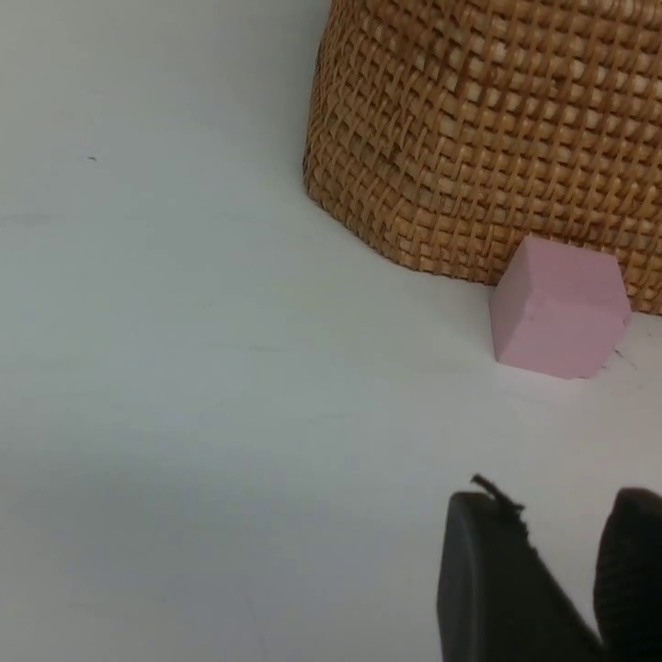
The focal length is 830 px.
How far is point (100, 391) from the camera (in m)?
0.266
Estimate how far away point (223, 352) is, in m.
0.287
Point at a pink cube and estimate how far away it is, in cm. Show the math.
Pixel: (558, 308)
Edge pixels: (491, 293), (625, 326)
Span in pixels = √((625 - 491)² + (326 - 293)²) = 138 px
Physical span ≈ 5.1 cm
Depth = focal length · physical span / span in pixels = 830 · 5.1 / 138 = 30.7 cm
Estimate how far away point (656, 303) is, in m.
0.340
